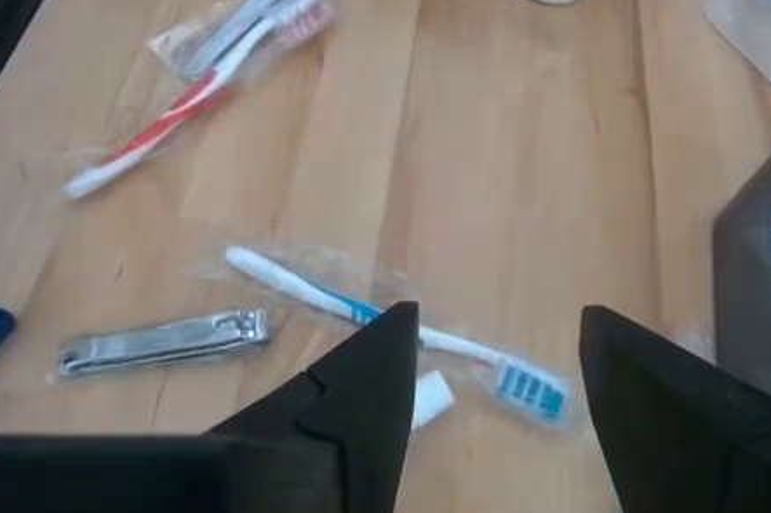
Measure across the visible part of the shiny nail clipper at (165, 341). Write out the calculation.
Actual size: about 8.1 cm
Opposite edges: (58, 361), (270, 323)
Apparent size = sqrt((270 - 58)^2 + (361 - 323)^2) = 215 px
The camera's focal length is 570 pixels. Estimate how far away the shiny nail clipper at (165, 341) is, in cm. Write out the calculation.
Distance = focal length * actual size / apparent size = 570 * 8.1 / 215 = 21.5 cm
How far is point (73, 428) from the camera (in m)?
0.212
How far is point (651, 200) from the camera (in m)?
0.296
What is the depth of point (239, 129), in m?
0.278
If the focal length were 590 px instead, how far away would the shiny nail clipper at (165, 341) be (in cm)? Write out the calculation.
Distance = focal length * actual size / apparent size = 590 * 8.1 / 215 = 22.2 cm
